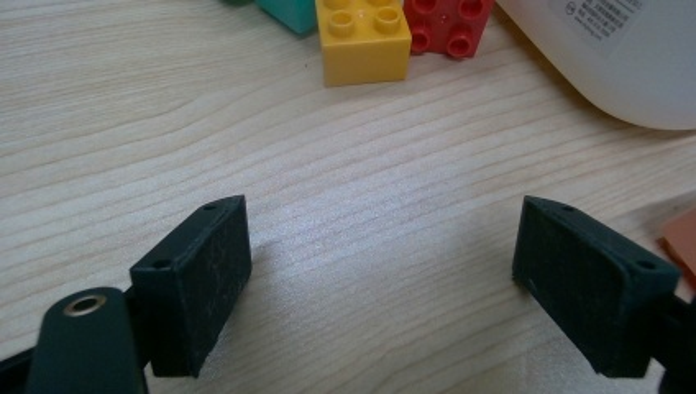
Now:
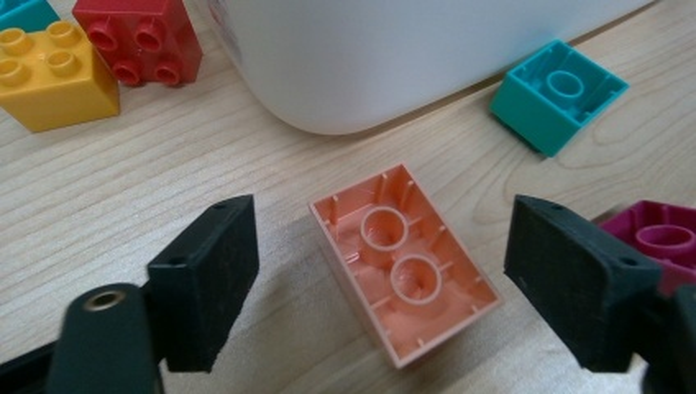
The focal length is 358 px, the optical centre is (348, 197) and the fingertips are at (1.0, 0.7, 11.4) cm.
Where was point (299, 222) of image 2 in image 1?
[623, 217]
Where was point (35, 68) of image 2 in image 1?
[357, 22]
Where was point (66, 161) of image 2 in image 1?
[363, 118]
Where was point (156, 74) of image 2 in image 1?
[450, 44]
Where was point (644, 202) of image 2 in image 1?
out of view
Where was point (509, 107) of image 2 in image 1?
out of view
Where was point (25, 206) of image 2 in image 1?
[333, 155]
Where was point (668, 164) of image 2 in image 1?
out of view
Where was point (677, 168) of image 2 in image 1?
out of view
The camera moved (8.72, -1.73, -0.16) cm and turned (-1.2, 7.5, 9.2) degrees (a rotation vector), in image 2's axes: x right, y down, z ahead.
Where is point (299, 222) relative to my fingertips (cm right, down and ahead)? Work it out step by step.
In image 1: (623, 217)
Lens distortion: small
Without the rotation = (623, 217) rotated by (1.2, -7.5, -9.2) degrees = (554, 171)
Shift in x = 554 - 299 = 255 px
Pixels from centre = 554 - 348 = 206 px
Depth = (focal length · move right - pixels from centre · move ahead) / shift = (358 · 8.72 - 206 · (-0.16)) / 255 = (3121.76 - (-32.96)) / 255 = 3154.72 / 255 = 12.4 cm
Right of the camera = (x - centre x) · depth / focal length = (299 - 348) · 12.4 / 358 = -1.7 cm
Down from the camera = (y - centre y) · depth / focal length = (222 - 197) · 12.4 / 358 = 0.9 cm
From the fingertips = (right, down, depth) - fingertips = (-1.7, 0.9, 12.4) - (1.0, 0.7, 11.4) = (-2.7, 0.2, 1.0) cm
Between the fingers? maybe
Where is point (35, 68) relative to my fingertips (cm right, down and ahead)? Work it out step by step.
In image 1: (357, 22)
Lens distortion: small
Without the rotation = (357, 22) rotated by (1.2, -7.5, -9.2) degrees = (281, 15)
Shift in x = 281 - 35 = 246 px
Pixels from centre = 281 - 348 = -67 px
Depth = (focal length · move right - pixels from centre · move ahead) / shift = (358 · 8.72 - (-67) · (-0.16)) / 246 = (3121.76 - 10.72) / 246 = 3111.04 / 246 = 12.6 cm
Right of the camera = (x - centre x) · depth / focal length = (35 - 348) · 12.6 / 358 = -11.0 cm
Down from the camera = (y - centre y) · depth / focal length = (68 - 197) · 12.6 / 358 = -4.5 cm
From the fingertips = (right, down, depth) - fingertips = (-11.0, -4.5, 12.6) - (1.0, 0.7, 11.4) = (-12.0, -5.2, 1.2) cm
Between the fingers? no
